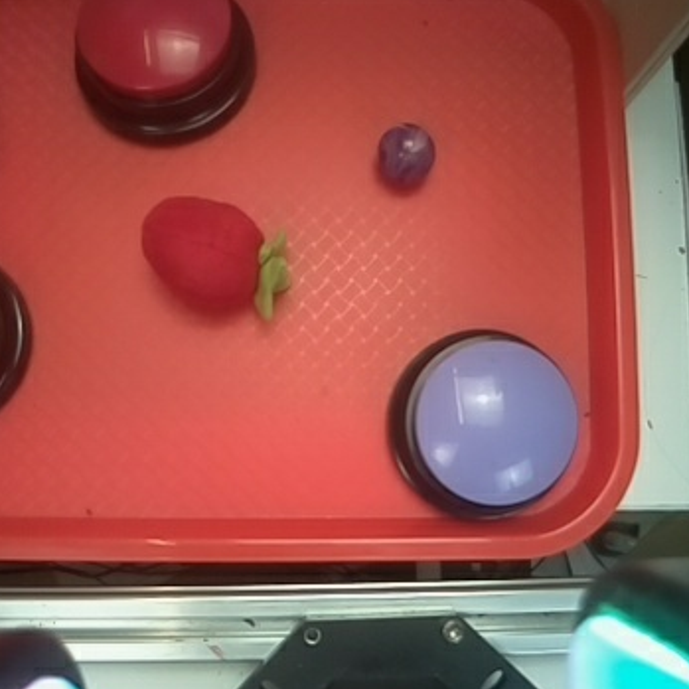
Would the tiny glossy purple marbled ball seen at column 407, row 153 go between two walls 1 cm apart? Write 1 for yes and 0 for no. 0
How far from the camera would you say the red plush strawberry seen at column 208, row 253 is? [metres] Approximately 0.259 m.
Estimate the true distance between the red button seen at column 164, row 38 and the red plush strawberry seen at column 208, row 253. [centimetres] Approximately 9.0 cm.
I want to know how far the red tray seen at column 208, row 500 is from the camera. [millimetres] Approximately 280 mm.
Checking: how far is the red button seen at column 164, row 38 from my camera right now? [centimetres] Approximately 25.5 cm.
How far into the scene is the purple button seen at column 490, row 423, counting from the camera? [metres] Approximately 0.255 m.
